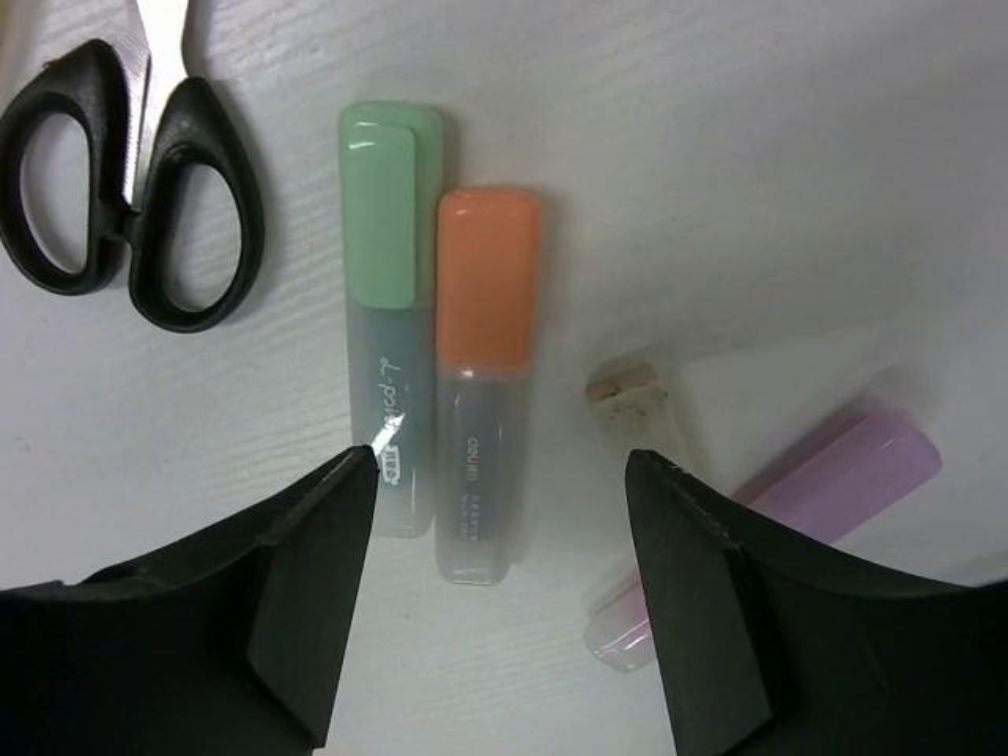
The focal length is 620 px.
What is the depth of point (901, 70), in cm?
13.6
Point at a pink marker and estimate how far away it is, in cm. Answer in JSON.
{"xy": [851, 479], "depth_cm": 16.5}
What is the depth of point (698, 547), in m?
0.094
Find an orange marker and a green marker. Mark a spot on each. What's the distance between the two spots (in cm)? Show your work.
Orange marker: pixel (485, 378), depth ~ 15.6 cm
Green marker: pixel (386, 347), depth ~ 15.5 cm
Offset in the image plane ~ 2.6 cm
Depth offset = 15.6 - 15.5 = 0.1 cm
Straight-line distance = sqrt(offset in the image plane**2 + depth offset**2) = sqrt(2.6**2 + 0.1**2) = 2.6 cm
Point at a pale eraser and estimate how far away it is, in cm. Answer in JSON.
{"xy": [646, 394], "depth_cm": 16.0}
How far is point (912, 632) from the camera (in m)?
0.046
